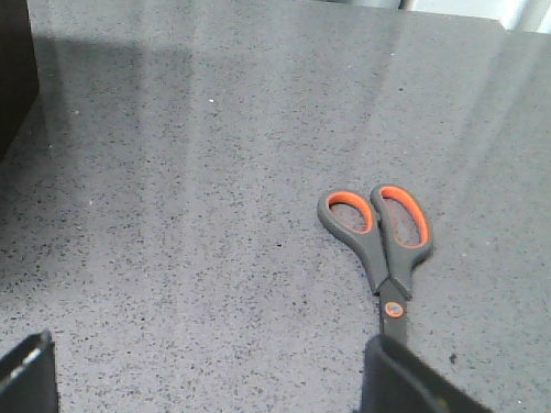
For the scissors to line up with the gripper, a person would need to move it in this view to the left.
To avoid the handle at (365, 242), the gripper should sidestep left.
